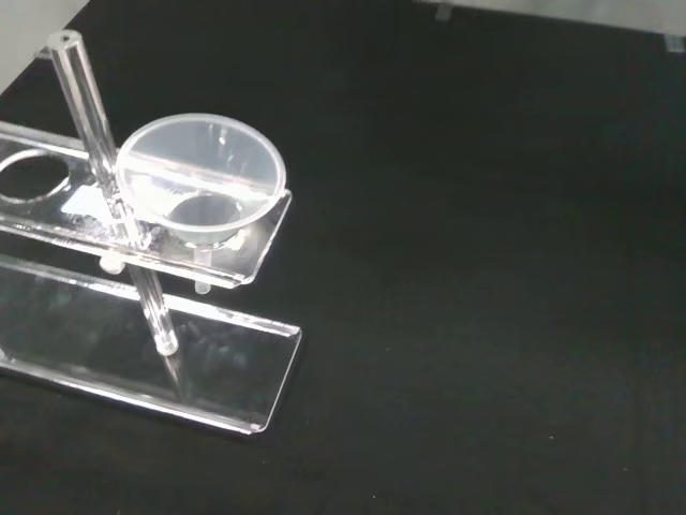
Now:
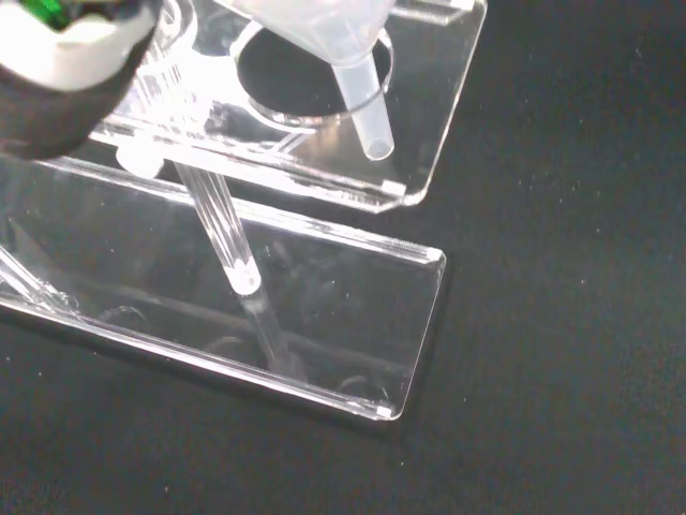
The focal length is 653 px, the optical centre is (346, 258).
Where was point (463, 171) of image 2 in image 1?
[317, 277]
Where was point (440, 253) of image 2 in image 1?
[298, 329]
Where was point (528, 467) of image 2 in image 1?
[342, 459]
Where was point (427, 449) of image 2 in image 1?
[280, 450]
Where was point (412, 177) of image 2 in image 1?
[246, 271]
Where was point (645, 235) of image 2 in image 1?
[426, 318]
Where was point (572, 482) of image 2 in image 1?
[368, 467]
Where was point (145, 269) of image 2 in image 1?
[98, 340]
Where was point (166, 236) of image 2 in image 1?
[114, 318]
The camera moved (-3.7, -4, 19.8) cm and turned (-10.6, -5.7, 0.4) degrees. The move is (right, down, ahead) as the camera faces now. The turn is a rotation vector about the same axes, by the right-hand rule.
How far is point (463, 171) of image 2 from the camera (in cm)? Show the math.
Same point in image 1: (317, 277)
Lens distortion: small
Without the rotation = (317, 277) rotated by (10.6, 5.7, -0.4) degrees = (382, 155)
Parallax in x = 382 - 463 = -81 px
Pixels from centre = 382 - 346 = 36 px
Depth = (focal length · move right - pixels from centre · move ahead) / parallax = (653 · (-3.7) - 36 · 19.8) / (-81) = (-2416.1 - 712.8) / (-81) = -3128.9 / (-81) = 38.6 cm
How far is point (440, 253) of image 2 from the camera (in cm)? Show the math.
Same point in image 1: (298, 329)
Lens distortion: small
Without the rotation = (298, 329) rotated by (10.6, 5.7, -0.4) degrees = (363, 208)
Parallax in x = 363 - 440 = -77 px
Pixels from centre = 363 - 346 = 17 px
Depth = (focal length · move right - pixels from centre · move ahead) / parallax = (653 · (-3.7) - 17 · 19.8) / (-77) = (-2416.1 - 336.6) / (-77) = -2752.7 / (-77) = 35.7 cm
